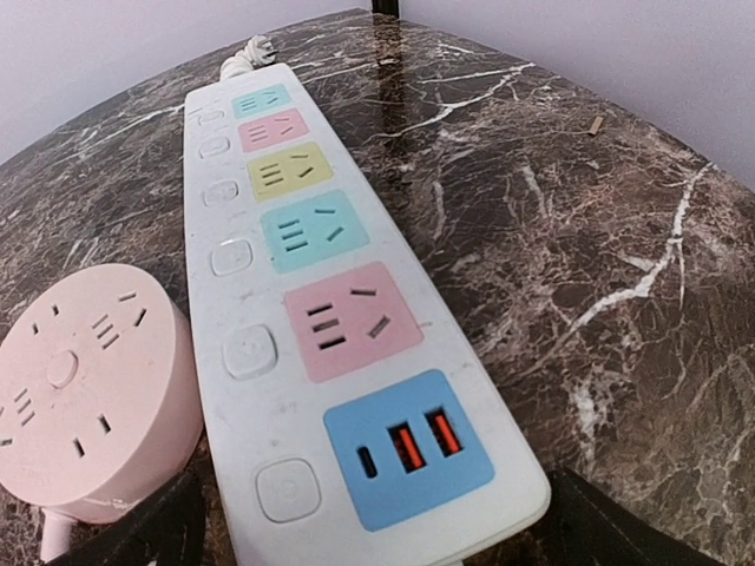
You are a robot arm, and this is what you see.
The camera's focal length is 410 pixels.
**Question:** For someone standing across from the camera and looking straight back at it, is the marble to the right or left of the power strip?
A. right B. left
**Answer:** B

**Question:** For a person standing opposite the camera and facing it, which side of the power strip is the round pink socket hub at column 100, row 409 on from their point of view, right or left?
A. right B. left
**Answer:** A

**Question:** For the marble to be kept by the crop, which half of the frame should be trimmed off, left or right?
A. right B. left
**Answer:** B

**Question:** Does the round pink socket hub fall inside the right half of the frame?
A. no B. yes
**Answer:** A

